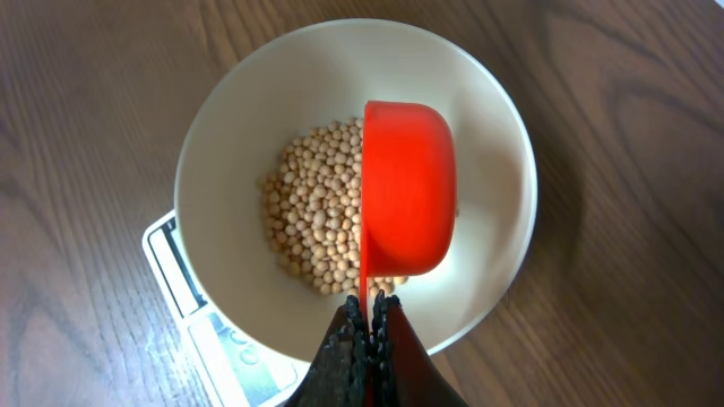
The spot at (705, 51) — depth?
=> 0.270 m.
The red scoop @ (408, 185) — depth?
=> 0.103 m.
The white bowl @ (487, 124) — depth?
=> 0.181 m.
The spot at (95, 332) — depth?
=> 0.268 m.
The spot at (196, 57) — depth?
=> 0.312 m.
The spot at (433, 295) — depth?
=> 0.194 m.
How far off is the spot at (484, 24) from whoever took this picture?
=> 0.292 m.
